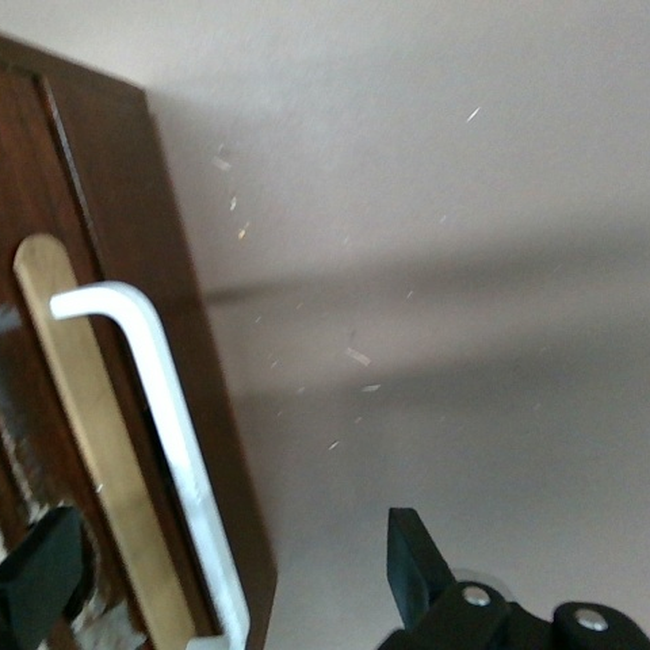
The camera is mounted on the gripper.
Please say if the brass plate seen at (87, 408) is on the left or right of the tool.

left

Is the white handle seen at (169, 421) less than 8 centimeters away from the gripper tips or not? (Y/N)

Y

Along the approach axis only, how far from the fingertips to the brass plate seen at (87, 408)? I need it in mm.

22 millimeters

